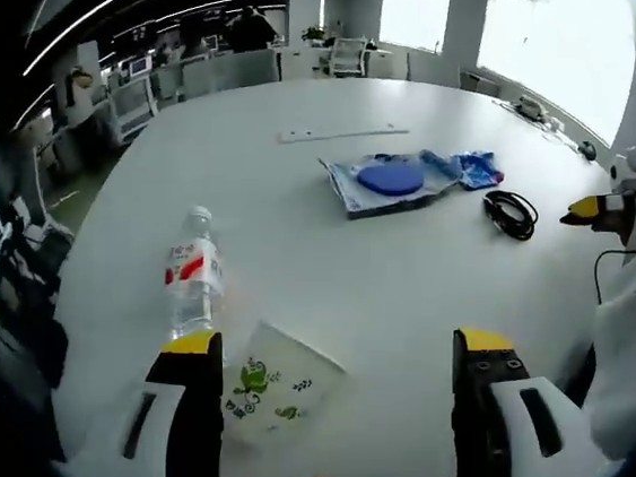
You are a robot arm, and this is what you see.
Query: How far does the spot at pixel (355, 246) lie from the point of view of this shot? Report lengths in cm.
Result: 26.4 cm
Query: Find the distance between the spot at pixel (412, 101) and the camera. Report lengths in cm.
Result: 66.8 cm
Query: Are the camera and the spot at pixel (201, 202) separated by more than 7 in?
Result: yes
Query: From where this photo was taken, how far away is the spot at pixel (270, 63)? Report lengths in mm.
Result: 840 mm
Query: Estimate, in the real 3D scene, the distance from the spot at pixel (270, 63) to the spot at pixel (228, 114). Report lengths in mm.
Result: 507 mm
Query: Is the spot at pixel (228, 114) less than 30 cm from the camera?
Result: no
